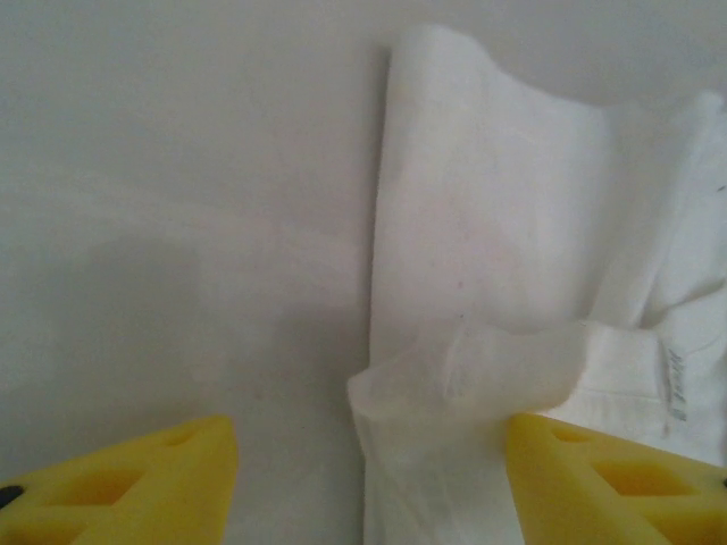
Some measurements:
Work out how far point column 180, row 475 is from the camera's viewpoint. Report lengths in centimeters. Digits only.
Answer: 6.9
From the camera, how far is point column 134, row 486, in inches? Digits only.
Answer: 2.5
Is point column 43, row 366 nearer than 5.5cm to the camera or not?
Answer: no
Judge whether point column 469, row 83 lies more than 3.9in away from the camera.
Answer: yes
